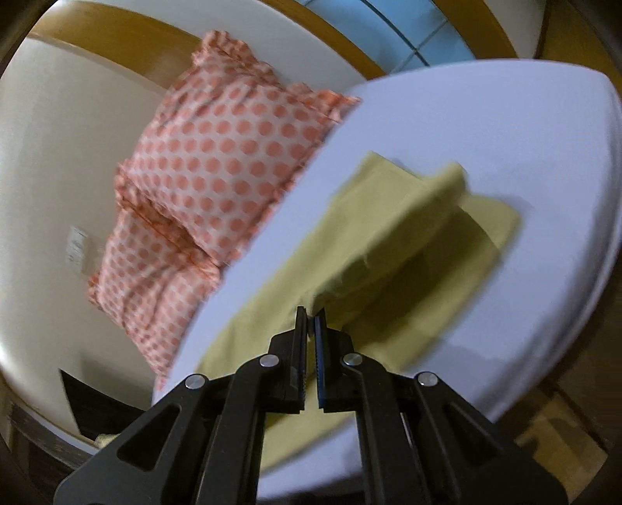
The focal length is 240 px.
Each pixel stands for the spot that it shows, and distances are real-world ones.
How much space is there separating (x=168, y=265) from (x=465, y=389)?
66.2 cm

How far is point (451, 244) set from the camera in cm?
12.3

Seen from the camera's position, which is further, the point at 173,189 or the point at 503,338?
the point at 173,189

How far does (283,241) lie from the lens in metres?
0.307

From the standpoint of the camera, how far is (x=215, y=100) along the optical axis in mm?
357

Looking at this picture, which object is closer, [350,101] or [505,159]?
[505,159]

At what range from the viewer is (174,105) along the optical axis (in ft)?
1.197

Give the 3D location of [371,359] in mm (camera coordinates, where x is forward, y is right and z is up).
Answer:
(76, 21, -37)

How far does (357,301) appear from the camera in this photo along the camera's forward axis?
0.141 m

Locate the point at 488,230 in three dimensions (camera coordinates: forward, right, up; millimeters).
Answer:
(106, 98, 12)

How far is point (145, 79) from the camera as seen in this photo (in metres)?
0.384

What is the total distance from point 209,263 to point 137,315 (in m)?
0.326

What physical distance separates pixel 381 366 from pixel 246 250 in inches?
15.12

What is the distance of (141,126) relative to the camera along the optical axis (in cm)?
44.5

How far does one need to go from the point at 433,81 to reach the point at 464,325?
0.273 metres

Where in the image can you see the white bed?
(505, 128)

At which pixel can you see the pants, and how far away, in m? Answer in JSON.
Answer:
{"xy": [388, 248], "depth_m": 0.118}

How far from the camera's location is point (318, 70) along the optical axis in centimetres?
47.0

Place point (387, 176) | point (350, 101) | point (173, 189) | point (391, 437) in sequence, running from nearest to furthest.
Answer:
point (391, 437) < point (387, 176) < point (350, 101) < point (173, 189)
